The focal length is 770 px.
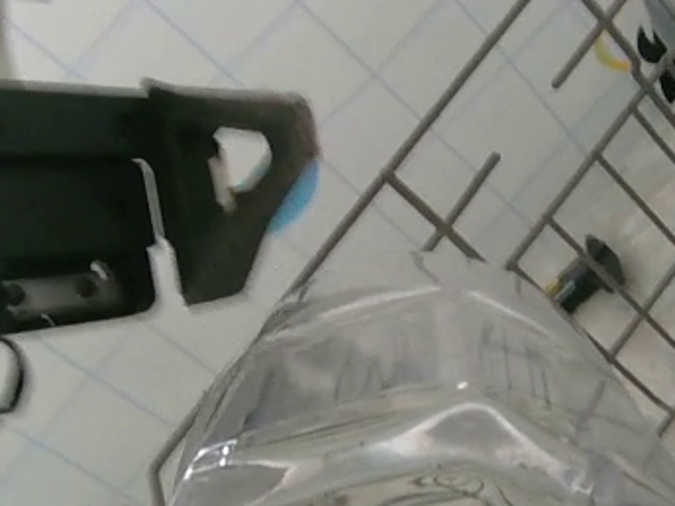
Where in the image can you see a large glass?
(420,428)

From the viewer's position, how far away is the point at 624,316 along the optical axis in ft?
1.701

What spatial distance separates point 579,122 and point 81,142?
57.2 cm

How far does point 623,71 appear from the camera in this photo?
0.696 m

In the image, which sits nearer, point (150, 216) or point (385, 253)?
point (150, 216)

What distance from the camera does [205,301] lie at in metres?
0.225

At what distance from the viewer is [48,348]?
0.663 m

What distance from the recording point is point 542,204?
2.348 ft

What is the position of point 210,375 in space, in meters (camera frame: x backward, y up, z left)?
(-0.697, -0.110, 0.112)

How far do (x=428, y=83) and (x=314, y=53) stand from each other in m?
0.102

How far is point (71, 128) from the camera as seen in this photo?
0.218 metres

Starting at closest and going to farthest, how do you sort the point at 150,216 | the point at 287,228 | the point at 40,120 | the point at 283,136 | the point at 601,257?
the point at 283,136, the point at 40,120, the point at 150,216, the point at 601,257, the point at 287,228

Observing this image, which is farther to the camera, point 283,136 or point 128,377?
point 128,377

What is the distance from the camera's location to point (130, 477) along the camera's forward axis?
708 mm

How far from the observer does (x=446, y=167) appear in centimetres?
68.8

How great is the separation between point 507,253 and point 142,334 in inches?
13.34

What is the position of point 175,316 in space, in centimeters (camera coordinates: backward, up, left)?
(-67.6, -5.5, 13.8)

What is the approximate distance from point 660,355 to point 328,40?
0.363 m
